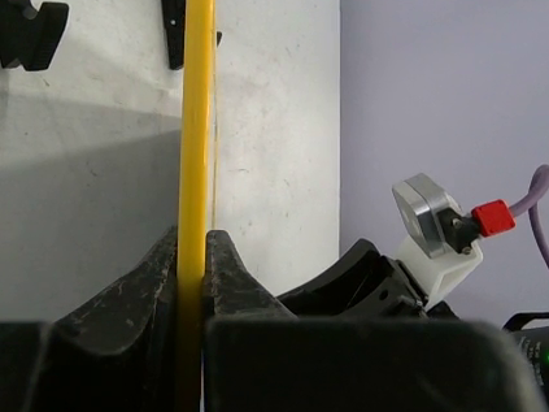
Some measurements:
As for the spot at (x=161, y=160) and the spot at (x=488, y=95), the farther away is the spot at (x=488, y=95).
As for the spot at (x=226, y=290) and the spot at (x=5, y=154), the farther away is the spot at (x=5, y=154).
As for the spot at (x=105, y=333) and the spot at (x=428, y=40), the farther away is the spot at (x=428, y=40).
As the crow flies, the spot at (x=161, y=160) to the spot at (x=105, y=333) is 0.275 m.
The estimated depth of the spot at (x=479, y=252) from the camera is 0.319 m.
